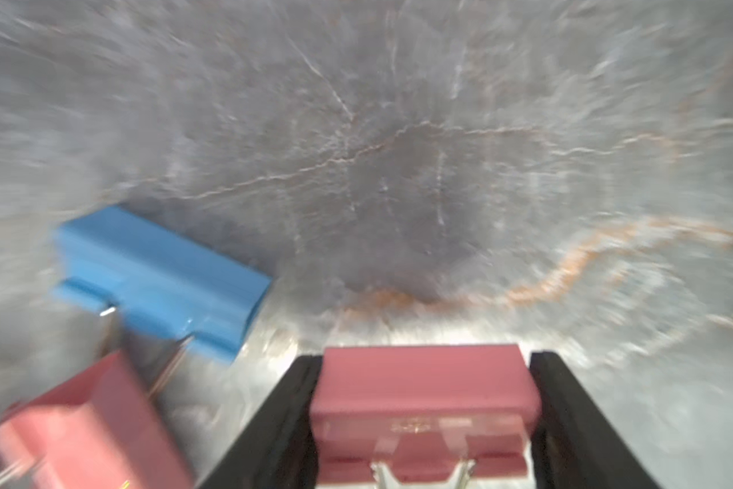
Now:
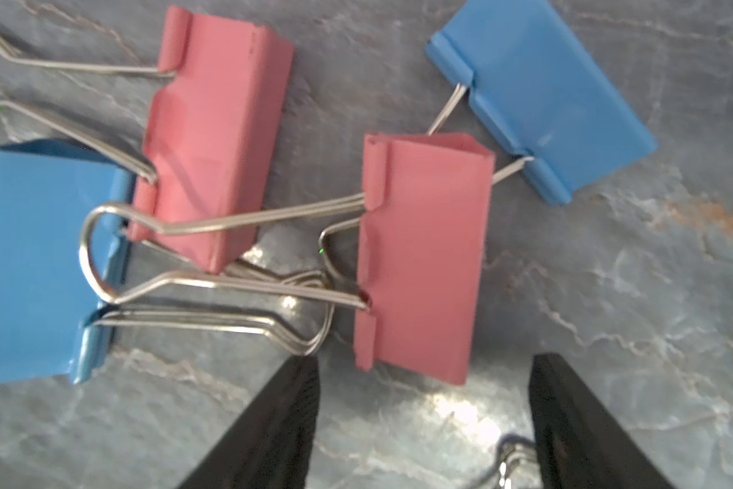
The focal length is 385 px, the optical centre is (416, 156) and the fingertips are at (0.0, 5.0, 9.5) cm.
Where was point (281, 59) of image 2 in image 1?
out of view
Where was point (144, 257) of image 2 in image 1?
out of view
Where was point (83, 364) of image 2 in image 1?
out of view
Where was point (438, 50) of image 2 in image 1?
[63, 295]
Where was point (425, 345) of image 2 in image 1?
out of view
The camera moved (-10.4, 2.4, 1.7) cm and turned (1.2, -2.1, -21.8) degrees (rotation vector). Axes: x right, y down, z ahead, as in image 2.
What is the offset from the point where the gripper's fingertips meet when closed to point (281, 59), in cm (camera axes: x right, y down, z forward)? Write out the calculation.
Same point in image 1: out of view, so can't triangulate
Estimated depth ≈ 9.0 cm
Right of the camera ≈ -3.2 cm
Down from the camera ≈ -2.1 cm
From the fingertips = (right, down, depth) − fingertips = (-3.2, -2.1, 9.0) − (0.0, 5.0, 9.5) = (-3.2, -7.1, -0.5) cm
Would closing now pinch that exact spot? no
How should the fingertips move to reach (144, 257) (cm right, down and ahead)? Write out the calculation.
Same point in image 1: out of view, so can't triangulate
Estimated depth ≈ 10.1 cm
Right of the camera ≈ -7.2 cm
Down from the camera ≈ 2.5 cm
From the fingertips = (right, down, depth) − fingertips = (-7.2, 2.5, 10.1) − (0.0, 5.0, 9.5) = (-7.2, -2.5, 0.6) cm
Would closing now pinch that exact spot? no
